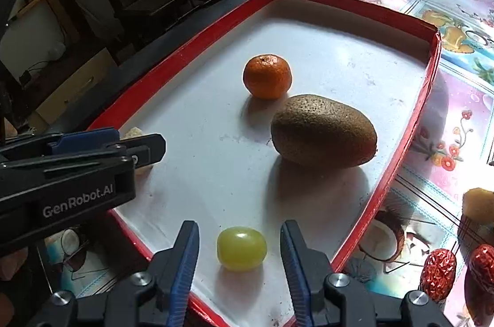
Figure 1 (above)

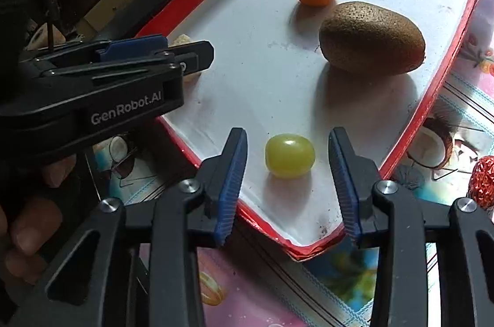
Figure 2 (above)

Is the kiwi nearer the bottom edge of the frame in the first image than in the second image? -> yes
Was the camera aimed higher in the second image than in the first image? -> no
